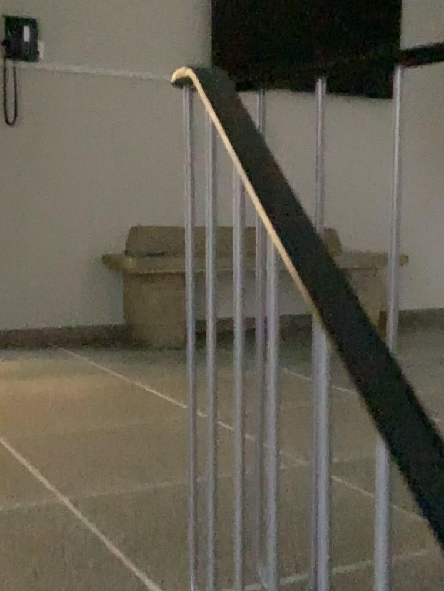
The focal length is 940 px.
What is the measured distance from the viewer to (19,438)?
2826 mm

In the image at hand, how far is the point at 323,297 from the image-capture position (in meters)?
0.90

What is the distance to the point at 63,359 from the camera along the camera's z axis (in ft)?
14.5

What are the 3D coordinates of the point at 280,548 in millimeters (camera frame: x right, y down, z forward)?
(109, 477, 1749)

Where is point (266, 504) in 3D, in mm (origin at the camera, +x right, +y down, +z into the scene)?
(55, 256, 1140)

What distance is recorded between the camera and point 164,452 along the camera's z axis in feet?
8.77

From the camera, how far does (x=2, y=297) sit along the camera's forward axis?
486 cm

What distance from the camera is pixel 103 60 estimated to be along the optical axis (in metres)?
5.02

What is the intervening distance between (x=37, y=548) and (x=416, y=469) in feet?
4.52

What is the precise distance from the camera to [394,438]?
728 mm

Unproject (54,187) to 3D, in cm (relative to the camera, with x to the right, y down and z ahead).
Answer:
(-87, -56, 494)

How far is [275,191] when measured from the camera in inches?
40.6

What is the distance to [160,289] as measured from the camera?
4858 mm
